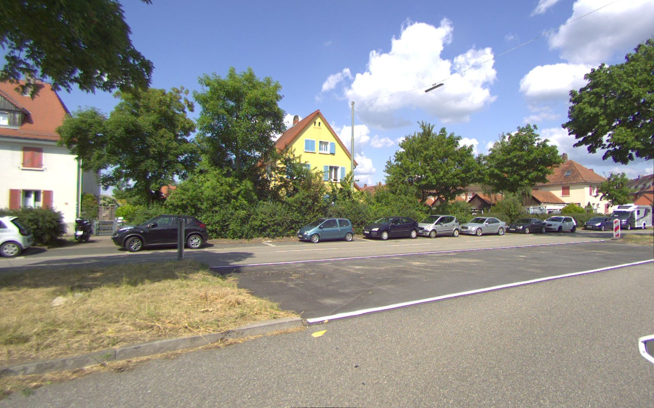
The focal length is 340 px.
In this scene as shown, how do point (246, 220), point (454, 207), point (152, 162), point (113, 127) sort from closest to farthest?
1. point (113, 127)
2. point (152, 162)
3. point (246, 220)
4. point (454, 207)

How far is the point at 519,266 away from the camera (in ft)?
28.0

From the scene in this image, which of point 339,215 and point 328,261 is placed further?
point 339,215

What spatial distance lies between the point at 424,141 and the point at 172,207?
19.1 metres

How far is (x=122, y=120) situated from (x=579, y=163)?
222 feet

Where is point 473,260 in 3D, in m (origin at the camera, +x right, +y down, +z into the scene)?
(4.24, 1.53, 9.88)

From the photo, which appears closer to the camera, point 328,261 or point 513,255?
point 328,261

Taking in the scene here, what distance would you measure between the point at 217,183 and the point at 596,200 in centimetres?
6129

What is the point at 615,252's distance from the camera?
11.6 m

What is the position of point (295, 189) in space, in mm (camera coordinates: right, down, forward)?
(-2354, -1124, 23418)

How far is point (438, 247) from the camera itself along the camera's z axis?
13852mm

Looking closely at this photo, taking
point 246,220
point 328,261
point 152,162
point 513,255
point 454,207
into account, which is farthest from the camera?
point 454,207

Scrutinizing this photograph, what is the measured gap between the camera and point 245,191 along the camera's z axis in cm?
2015

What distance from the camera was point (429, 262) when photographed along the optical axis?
9235 millimetres

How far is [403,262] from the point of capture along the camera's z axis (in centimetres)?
952

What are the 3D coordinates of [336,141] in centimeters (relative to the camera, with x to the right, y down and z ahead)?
(70, -620, 3341)

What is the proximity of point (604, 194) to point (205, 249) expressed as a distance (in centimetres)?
5298

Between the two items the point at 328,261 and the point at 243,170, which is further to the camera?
the point at 243,170

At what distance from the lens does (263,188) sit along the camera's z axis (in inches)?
842

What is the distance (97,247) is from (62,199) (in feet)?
41.0

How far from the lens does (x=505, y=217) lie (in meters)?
33.2

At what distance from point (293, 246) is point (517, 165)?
1125 inches

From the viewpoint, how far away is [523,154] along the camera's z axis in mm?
32894
